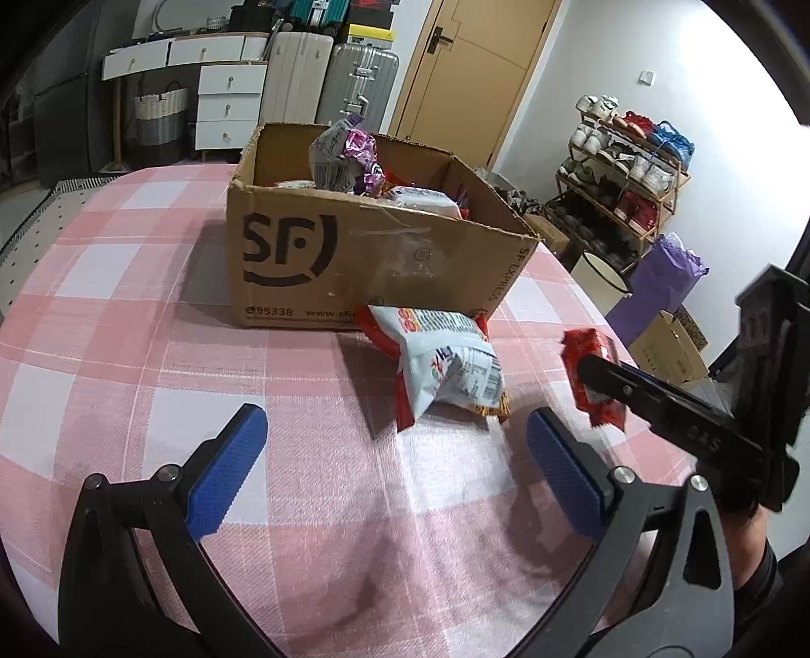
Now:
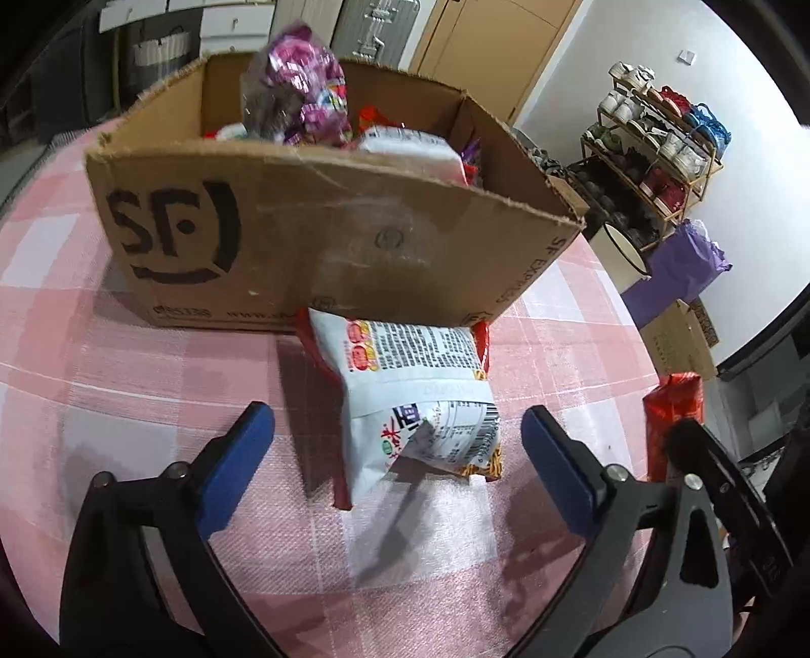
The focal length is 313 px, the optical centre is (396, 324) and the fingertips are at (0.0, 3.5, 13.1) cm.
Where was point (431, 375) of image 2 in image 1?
[455, 334]
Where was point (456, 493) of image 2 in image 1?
[479, 432]
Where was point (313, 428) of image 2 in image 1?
[371, 391]
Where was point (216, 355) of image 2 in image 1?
[293, 346]
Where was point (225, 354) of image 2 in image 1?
[299, 345]
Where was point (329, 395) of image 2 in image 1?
[380, 368]
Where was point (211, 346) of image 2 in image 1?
[288, 340]
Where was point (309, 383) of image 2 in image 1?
[364, 362]
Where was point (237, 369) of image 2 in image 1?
[311, 355]
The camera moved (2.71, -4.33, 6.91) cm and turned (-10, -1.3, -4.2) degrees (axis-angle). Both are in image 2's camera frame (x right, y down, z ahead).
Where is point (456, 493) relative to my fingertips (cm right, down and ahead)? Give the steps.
In image 1: (479, 432)
Lens distortion: too large to triangulate
Depth by eye ≈ 14.5 cm
Right of the camera ≈ 3.2 cm
Down from the camera ≈ 8.9 cm
Offset = (right, down, depth) − fingertips = (3.2, 8.9, 14.5) − (0.0, 3.5, 13.1) = (3.2, 5.4, 1.4) cm
If I closed now, would that point be between the fingertips? no
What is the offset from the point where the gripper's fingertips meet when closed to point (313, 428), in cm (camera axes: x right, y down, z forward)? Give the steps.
In image 1: (371, 391)
Lens distortion: small
Corrected for the turn = (371, 391) rotated by (10, 1.3, 4.2) degrees = (376, 334)
Disparity in y = 334 − 428 = -94 px
Pixels from centre = 334 − 324 = 10 px
Depth = (focal length × move down − pixels from centre × move ahead) ÷ disparity = (313 × (-4.33) − 10 × 6.91) ÷ (-94) = (-1355.29 − 69.1) ÷ (-94) = -1424.39 ÷ (-94) = 15.2 cm
Right of the camera ≈ -4.3 cm
Down from the camera ≈ 5.4 cm
Offset = (right, down, depth) − fingertips = (-4.3, 5.4, 15.2) − (0.0, 3.5, 13.1) = (-4.3, 1.9, 2.1) cm
If I closed now, would that point be between the fingertips? no
